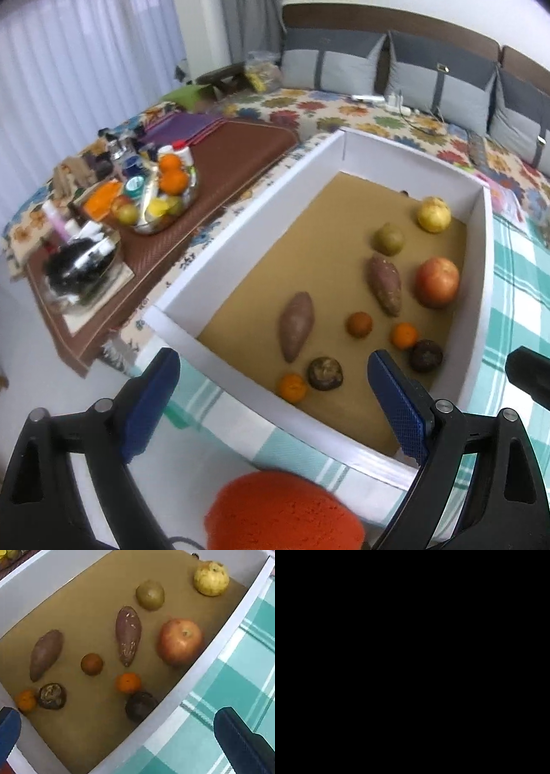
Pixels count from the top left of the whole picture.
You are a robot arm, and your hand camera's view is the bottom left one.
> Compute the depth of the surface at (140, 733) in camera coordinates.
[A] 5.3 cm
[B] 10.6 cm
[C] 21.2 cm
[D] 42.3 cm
C
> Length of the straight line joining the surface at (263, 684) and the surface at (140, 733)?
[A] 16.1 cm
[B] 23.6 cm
B
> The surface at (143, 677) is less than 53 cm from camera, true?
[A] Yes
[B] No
A
